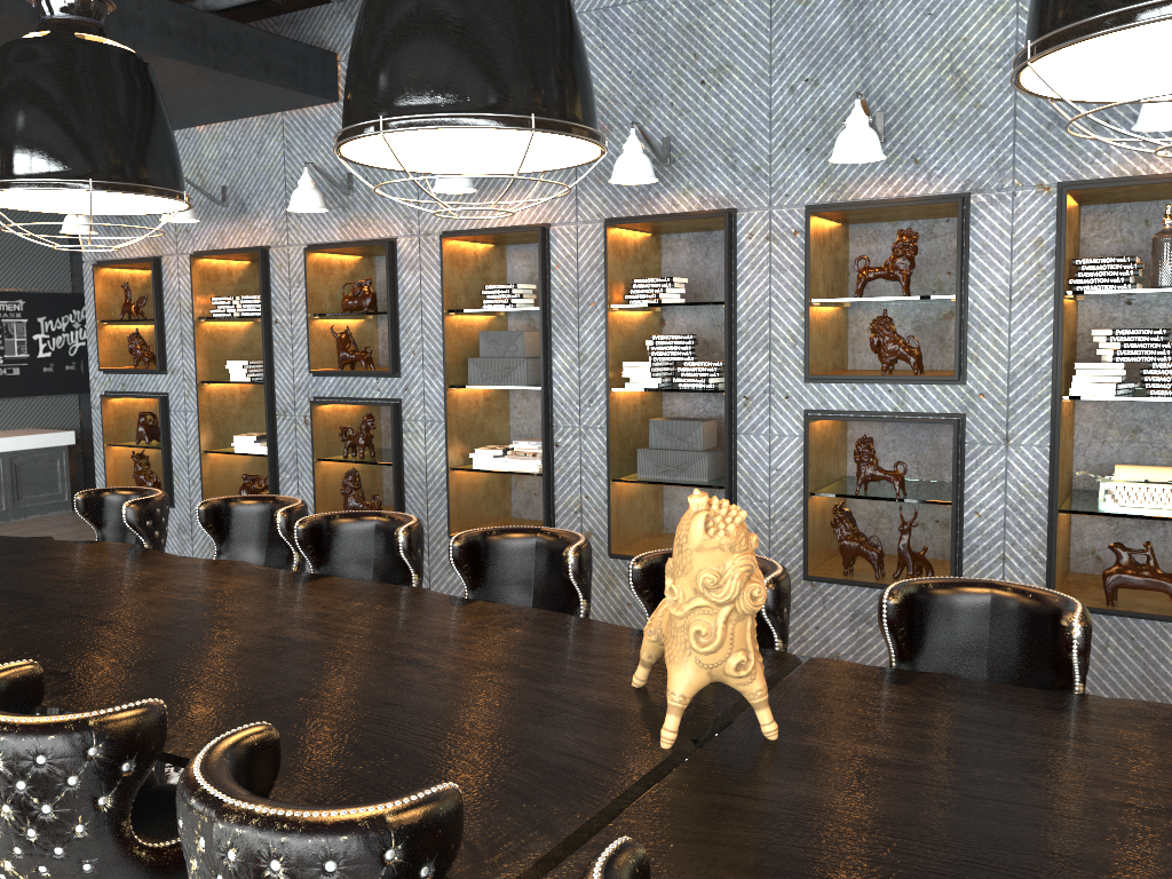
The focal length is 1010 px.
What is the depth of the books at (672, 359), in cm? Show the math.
Opposite edges: (648, 359), (696, 357)
Actual size: about 25.8 cm
Apparent size = sqrt((696 - 648)^2 + (359 - 357)^2) = 48 px
Distance from the camera = focal length * actual size / apparent size = 1010 * 25.8 / 48 = 542.9 cm
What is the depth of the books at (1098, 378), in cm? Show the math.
Opposite edges: (1072, 377), (1124, 377)
Actual size: about 22.4 cm
Apparent size = 1124 - 1072 = 52 px
Distance from the camera = focal length * actual size / apparent size = 1010 * 22.4 / 52 = 435.1 cm
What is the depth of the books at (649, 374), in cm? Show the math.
Opposite edges: (621, 374), (672, 374)
Actual size: about 27.7 cm
Apparent size = 672 - 621 = 51 px
Distance from the camera = focal length * actual size / apparent size = 1010 * 27.7 / 51 = 548.6 cm
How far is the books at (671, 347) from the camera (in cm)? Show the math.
Opposite edges: (646, 347), (694, 350)
Actual size: about 25.7 cm
Apparent size = sqrt((694 - 646)^2 + (350 - 347)^2) = 48 px
Distance from the camera = focal length * actual size / apparent size = 1010 * 25.7 / 48 = 540.8 cm
